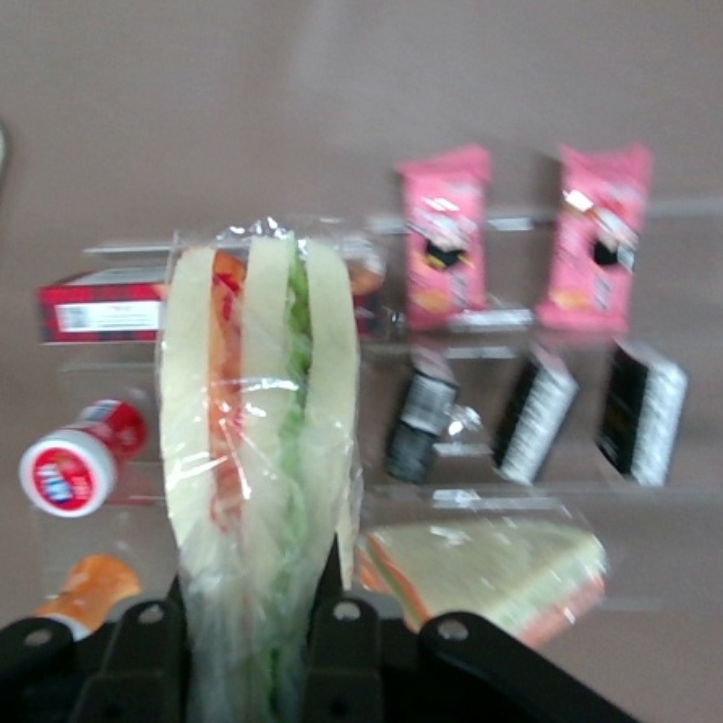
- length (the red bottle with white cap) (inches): 3.7
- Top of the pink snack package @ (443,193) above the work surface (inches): 2.7
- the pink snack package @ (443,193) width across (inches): 2.0
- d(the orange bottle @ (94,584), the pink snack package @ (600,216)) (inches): 16.2
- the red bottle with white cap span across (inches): 2.0
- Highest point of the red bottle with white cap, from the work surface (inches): 6.7
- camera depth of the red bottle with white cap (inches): 15.5
